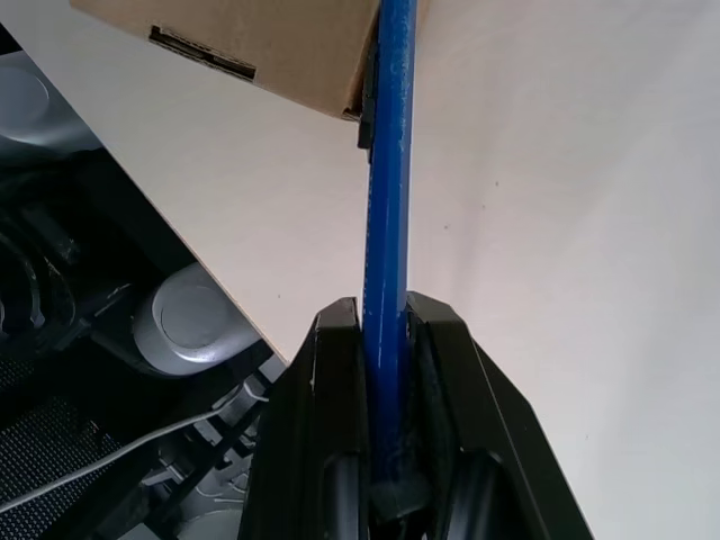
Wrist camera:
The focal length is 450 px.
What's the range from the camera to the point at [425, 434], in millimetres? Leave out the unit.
68
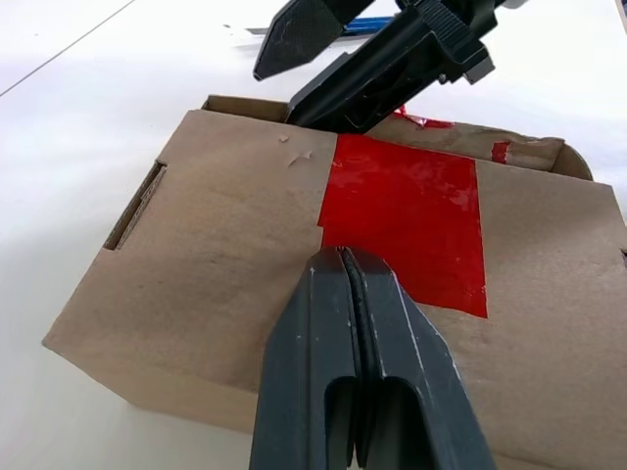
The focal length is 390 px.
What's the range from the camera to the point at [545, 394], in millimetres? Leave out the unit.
86
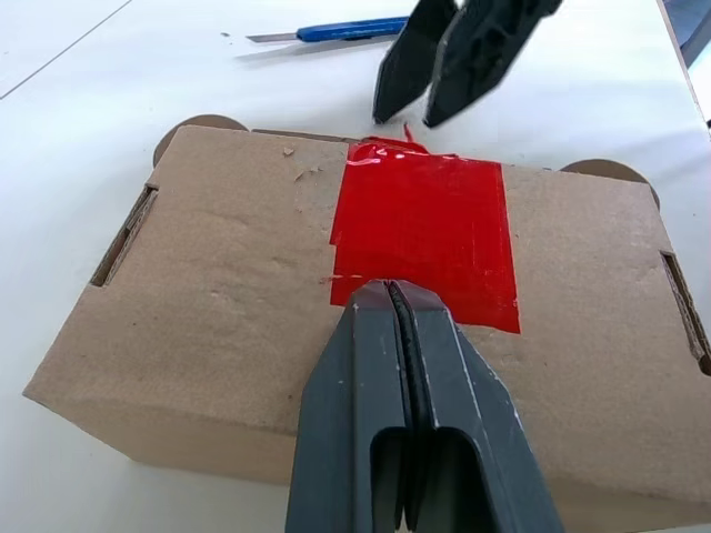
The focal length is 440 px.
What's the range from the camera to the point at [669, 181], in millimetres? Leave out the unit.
224
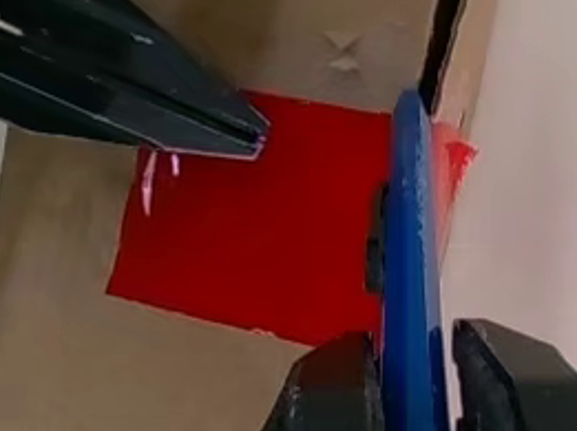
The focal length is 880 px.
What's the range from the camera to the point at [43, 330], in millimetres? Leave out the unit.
188
